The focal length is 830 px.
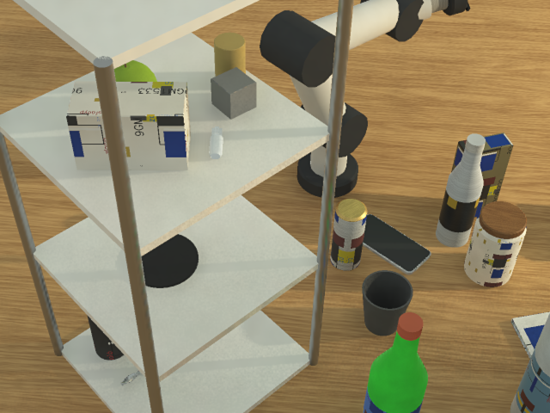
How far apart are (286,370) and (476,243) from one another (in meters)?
0.38

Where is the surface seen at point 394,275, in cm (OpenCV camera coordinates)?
(19.5, 11.2, 134.4)

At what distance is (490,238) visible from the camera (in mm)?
1351

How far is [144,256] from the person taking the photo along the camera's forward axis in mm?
1138

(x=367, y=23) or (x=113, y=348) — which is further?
(x=367, y=23)

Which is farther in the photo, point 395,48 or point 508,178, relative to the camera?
point 395,48

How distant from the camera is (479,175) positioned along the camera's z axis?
1394 mm

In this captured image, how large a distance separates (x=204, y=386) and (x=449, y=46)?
106.5 centimetres

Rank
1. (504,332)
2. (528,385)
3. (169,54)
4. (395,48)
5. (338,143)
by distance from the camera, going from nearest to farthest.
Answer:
1. (338,143)
2. (169,54)
3. (528,385)
4. (504,332)
5. (395,48)

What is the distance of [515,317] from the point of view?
1377 mm

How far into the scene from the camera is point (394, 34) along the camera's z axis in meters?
1.61

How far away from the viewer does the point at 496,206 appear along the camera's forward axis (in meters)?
1.38

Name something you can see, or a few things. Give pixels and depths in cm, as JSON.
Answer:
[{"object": "bottle", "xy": [461, 195], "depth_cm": 140.5}, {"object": "can", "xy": [348, 234], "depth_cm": 138.1}, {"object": "phone", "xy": [394, 246], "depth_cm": 148.5}]

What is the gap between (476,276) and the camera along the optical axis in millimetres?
1423

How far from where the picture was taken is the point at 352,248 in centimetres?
140.6

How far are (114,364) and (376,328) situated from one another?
1.383ft

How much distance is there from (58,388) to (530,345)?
75.3 cm

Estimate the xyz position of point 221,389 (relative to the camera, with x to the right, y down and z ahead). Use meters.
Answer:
(-0.082, 0.280, 1.268)
